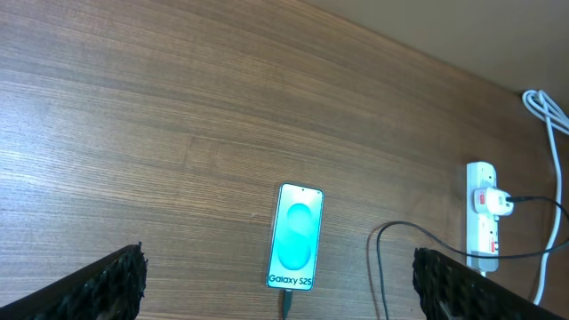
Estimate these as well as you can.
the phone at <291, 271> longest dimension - 14.4 cm
